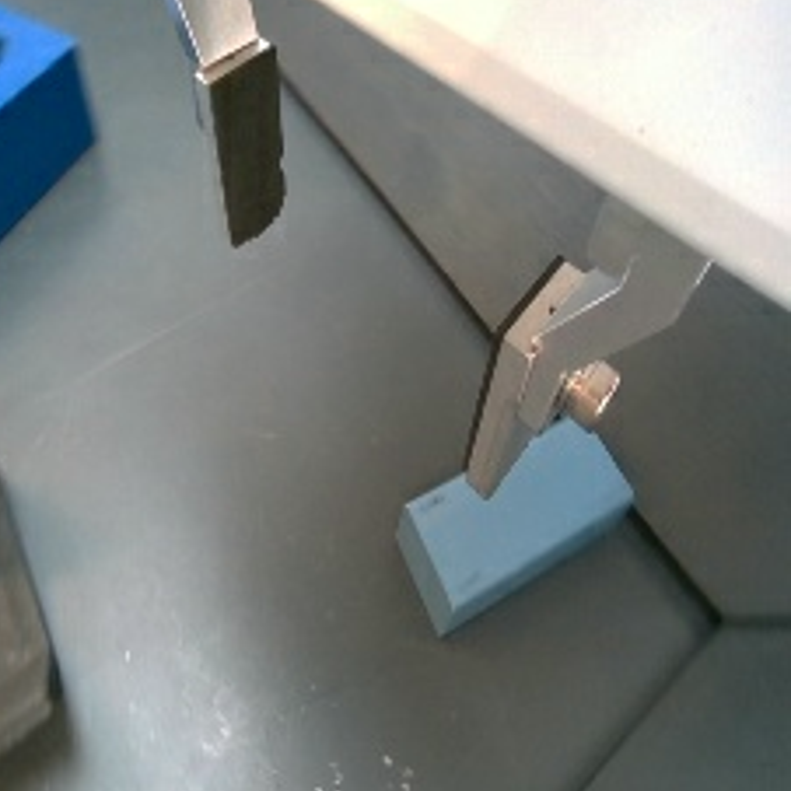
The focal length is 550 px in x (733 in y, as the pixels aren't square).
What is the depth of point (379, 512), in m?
0.26
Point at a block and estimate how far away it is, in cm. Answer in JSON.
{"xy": [467, 554], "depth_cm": 22.8}
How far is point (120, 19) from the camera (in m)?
0.45
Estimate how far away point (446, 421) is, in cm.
29.0
